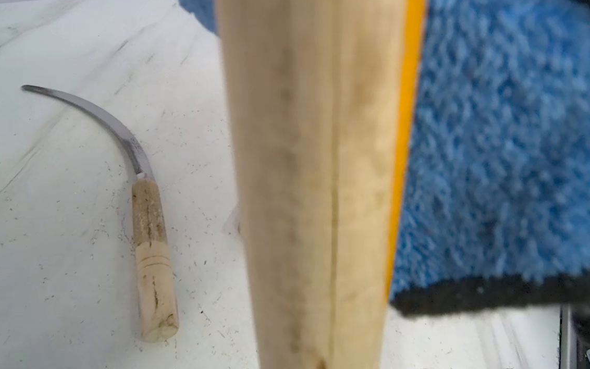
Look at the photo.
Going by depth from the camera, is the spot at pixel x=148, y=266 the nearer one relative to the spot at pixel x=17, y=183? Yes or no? yes
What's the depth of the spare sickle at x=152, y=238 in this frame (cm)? Its depth is about 26.9 cm.
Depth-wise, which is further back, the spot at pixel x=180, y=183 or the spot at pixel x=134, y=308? The spot at pixel x=180, y=183, by depth.
